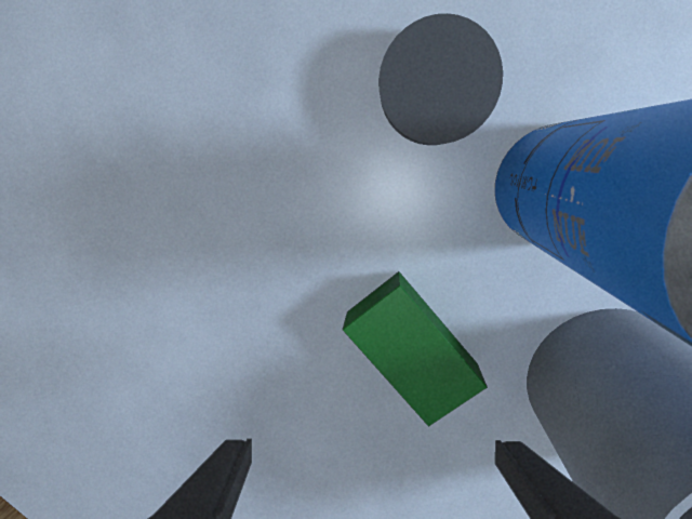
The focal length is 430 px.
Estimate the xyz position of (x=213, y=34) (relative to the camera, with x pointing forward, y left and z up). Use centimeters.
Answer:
(19.5, 6.0, 10.1)

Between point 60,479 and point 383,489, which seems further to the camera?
point 60,479

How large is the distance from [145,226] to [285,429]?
0.13 m

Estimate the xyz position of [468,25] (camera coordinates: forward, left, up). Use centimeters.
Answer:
(16.2, -4.6, 8.8)

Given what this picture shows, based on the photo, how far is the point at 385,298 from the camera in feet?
0.63

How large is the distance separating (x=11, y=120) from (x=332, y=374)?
0.20 m

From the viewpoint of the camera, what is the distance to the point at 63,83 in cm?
20.7

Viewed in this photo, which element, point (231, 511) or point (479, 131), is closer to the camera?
point (231, 511)

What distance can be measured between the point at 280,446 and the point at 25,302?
0.16 m

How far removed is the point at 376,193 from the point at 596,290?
0.372 feet

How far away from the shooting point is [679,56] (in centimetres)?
17.9

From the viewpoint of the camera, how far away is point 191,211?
0.22m

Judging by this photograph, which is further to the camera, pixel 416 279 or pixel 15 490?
pixel 15 490

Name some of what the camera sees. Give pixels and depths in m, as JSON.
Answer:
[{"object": "block", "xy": [413, 349], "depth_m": 0.195}, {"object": "can", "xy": [611, 204], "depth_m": 0.092}, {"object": "cylinder", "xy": [440, 79], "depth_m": 0.168}]

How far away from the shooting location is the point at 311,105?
0.20 m

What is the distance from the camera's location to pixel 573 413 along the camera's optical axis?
0.17 m

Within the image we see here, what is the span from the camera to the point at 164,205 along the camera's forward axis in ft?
0.71

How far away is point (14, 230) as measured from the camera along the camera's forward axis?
0.748 feet
